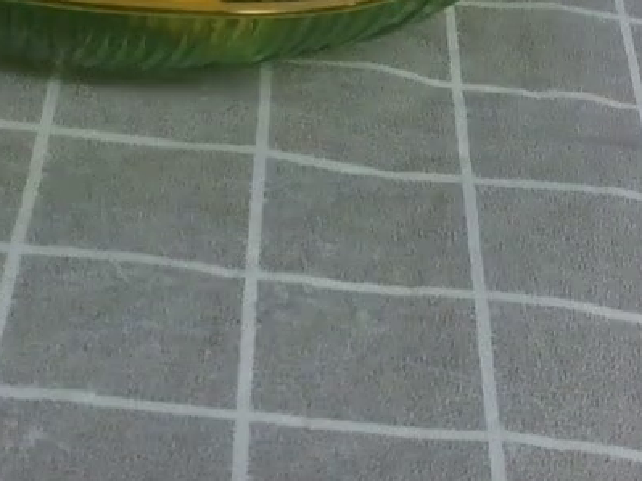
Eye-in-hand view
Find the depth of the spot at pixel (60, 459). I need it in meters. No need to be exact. About 0.26 meters
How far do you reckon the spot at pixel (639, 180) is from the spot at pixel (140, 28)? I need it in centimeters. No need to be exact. About 12 centimeters
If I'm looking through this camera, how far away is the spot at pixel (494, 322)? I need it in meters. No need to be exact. About 0.30 meters
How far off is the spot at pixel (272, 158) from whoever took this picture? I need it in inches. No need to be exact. About 13 inches
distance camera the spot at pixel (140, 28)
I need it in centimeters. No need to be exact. About 31 centimeters
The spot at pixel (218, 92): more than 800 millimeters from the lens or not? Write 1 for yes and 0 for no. 0
